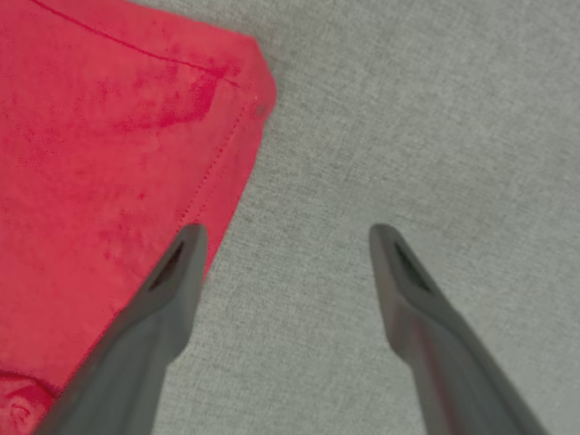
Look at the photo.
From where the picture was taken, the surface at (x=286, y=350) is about 189 mm away.
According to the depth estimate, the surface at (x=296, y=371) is 194 mm from the camera.
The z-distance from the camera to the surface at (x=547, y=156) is 181 mm.
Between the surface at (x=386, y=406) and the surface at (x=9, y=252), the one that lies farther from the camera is the surface at (x=386, y=406).
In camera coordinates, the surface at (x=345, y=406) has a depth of 205 mm.
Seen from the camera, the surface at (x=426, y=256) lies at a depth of 185 mm.
